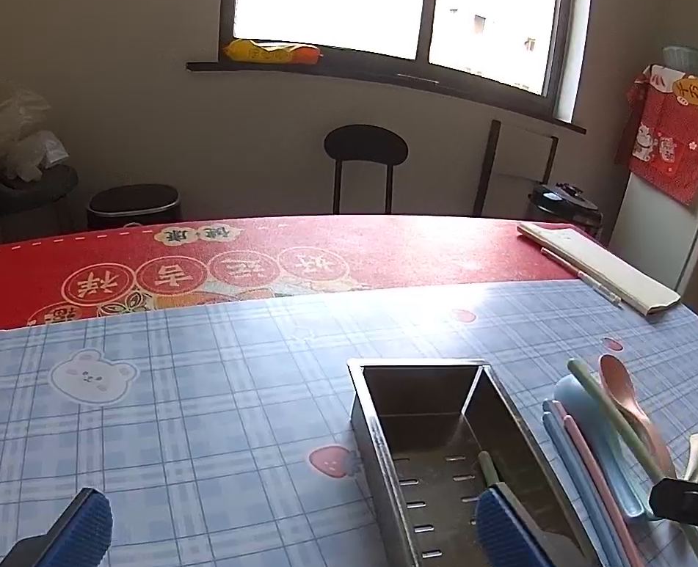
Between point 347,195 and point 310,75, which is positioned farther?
point 347,195

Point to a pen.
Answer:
(581, 274)

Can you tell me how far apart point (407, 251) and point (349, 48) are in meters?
1.078

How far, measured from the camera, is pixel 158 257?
1.453ft

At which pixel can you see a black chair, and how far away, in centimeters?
[366,143], 127.6 centimeters

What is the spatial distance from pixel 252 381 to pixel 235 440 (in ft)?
0.181

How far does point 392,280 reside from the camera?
467 mm

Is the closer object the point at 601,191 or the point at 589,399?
the point at 589,399

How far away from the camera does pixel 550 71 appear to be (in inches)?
66.25

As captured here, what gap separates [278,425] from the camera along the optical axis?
0.263m

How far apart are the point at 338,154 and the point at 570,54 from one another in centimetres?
123.8

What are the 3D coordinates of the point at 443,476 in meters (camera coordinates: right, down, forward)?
(0.058, 0.111, 0.245)

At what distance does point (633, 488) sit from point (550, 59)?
1947 mm

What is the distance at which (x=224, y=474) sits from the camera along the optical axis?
222 millimetres

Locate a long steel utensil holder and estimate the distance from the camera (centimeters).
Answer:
[449,457], 25.8 centimeters

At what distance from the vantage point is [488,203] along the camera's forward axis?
1.677 m

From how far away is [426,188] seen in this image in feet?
5.033

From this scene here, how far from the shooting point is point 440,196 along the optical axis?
1.571m

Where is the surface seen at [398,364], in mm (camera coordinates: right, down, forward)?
(30, 48, 271)

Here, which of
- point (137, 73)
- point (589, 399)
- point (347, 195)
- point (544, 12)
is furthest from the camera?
point (544, 12)
